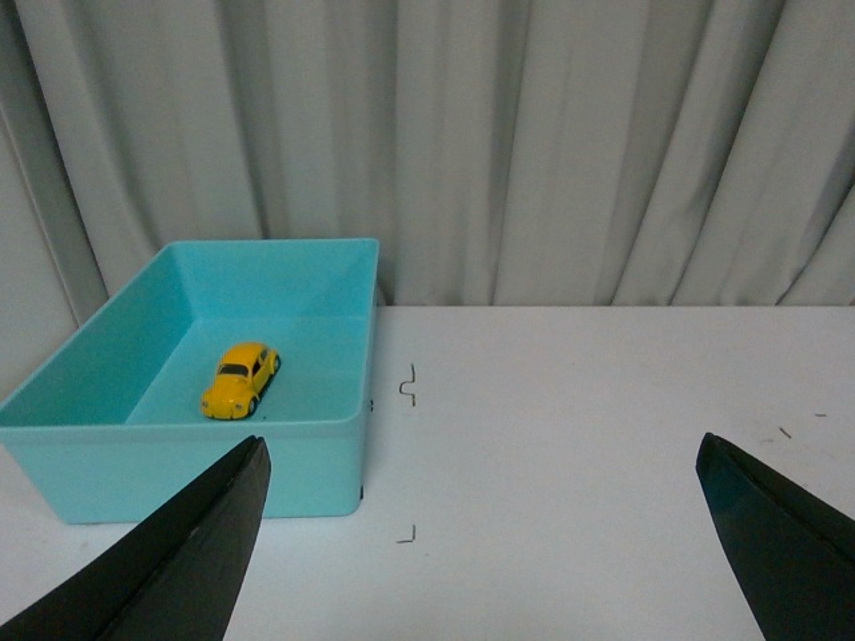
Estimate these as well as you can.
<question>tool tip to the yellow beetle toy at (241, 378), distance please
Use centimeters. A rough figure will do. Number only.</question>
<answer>41</answer>
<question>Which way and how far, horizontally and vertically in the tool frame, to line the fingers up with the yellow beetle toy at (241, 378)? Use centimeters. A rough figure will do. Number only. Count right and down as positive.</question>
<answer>(-17, 21)</answer>
